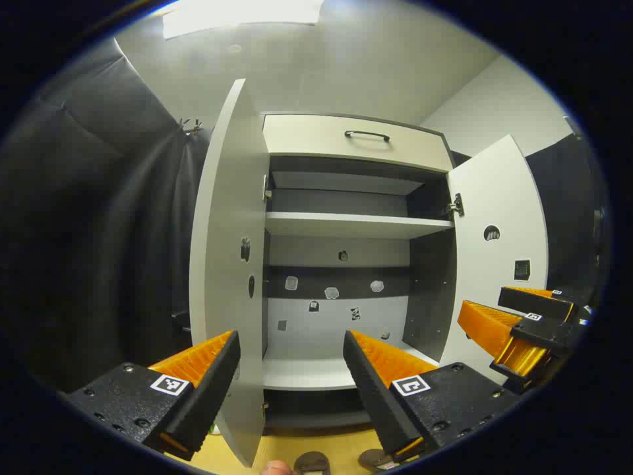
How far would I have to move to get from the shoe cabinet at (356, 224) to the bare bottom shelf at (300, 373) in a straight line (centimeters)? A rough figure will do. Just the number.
48
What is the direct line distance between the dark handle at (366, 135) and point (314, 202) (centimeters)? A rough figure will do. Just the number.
33
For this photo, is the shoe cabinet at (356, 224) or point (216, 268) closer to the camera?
point (216, 268)
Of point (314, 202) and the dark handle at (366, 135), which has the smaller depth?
dark handle at (366, 135)
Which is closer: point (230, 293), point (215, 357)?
point (215, 357)
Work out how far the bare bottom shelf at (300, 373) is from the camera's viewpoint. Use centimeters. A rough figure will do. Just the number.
47
